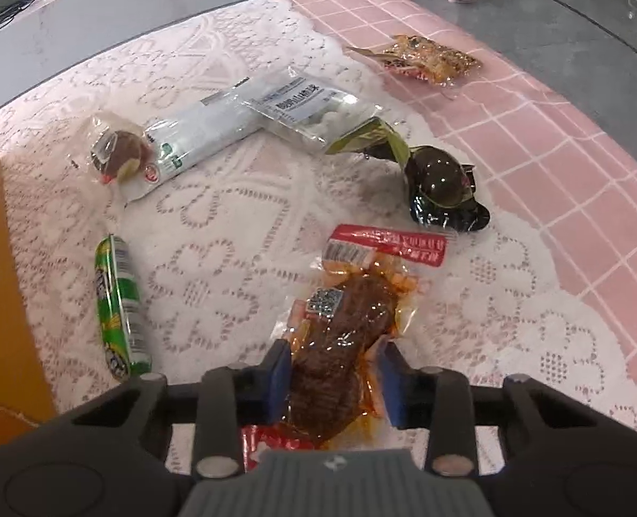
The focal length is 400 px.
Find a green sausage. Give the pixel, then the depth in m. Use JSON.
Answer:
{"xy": [120, 308], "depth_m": 0.180}

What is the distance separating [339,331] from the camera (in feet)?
0.462

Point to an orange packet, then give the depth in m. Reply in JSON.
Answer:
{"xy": [423, 60], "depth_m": 0.285}

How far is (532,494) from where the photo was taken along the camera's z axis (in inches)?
1.79

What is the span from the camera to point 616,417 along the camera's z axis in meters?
0.150

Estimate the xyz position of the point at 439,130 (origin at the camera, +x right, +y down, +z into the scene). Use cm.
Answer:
(8.5, -9.1, 26.4)

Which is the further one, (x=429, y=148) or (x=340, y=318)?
(x=429, y=148)

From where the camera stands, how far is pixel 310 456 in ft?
0.199

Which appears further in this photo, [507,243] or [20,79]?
[20,79]

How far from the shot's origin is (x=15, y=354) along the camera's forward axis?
16.1 centimetres

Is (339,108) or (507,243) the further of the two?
(339,108)

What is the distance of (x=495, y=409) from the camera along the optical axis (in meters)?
0.083

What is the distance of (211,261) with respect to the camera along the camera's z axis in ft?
0.711

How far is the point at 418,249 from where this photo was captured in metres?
0.198

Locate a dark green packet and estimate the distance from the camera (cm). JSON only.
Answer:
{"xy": [441, 188], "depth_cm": 19.8}

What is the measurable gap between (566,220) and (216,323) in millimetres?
218

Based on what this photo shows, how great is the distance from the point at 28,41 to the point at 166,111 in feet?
4.805

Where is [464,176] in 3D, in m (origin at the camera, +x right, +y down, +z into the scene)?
(0.078, -0.044, 0.201)

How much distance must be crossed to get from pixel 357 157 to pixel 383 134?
2.93 inches

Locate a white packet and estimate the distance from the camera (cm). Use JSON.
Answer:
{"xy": [253, 121], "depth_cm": 26.1}

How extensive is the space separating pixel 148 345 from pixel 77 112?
0.908 ft

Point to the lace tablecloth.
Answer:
(214, 228)

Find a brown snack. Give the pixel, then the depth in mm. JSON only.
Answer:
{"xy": [120, 153], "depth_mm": 220}
